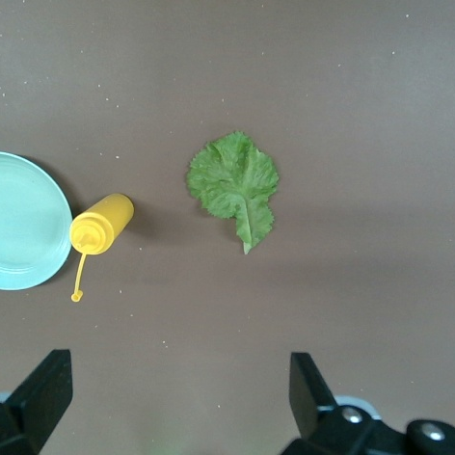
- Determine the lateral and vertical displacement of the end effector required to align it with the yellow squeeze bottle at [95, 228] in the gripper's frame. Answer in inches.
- left: 4.1 inches, up: 1.2 inches
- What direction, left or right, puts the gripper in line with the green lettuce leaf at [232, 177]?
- right
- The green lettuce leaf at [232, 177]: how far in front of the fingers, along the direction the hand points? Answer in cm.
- 36.6 centimeters
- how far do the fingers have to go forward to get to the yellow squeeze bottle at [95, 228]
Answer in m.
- 0.228 meters
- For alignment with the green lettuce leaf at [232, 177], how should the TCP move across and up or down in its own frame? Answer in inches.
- right: 1.9 inches, up: 3.3 inches
